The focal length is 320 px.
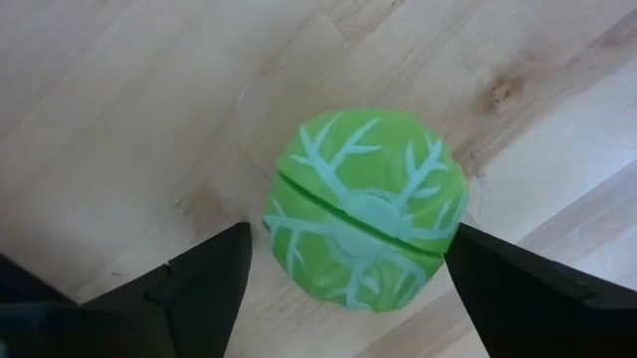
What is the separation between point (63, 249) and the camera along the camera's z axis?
105mm

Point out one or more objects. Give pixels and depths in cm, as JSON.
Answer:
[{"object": "round light-green cabbage", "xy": [363, 208], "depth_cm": 7.4}]

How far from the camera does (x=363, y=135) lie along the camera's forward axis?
7.5 cm

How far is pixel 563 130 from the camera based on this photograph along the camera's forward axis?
105 millimetres

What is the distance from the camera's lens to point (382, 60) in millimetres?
93

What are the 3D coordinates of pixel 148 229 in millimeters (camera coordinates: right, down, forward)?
(-56, 15, 105)

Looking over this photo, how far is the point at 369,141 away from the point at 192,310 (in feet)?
0.175

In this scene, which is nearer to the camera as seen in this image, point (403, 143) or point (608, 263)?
point (403, 143)

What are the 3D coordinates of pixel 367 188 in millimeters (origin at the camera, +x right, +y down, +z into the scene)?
(11, 1, 73)

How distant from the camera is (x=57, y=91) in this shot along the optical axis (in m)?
0.088

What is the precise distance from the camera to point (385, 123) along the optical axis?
77mm

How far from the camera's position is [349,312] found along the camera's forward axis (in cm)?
12.4

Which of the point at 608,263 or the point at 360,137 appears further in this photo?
the point at 608,263

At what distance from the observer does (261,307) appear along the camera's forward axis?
0.392ft

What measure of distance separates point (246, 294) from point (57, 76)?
0.088 metres

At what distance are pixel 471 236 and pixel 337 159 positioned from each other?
0.047 meters

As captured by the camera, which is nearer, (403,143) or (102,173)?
(403,143)

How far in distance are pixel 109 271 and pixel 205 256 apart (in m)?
0.055
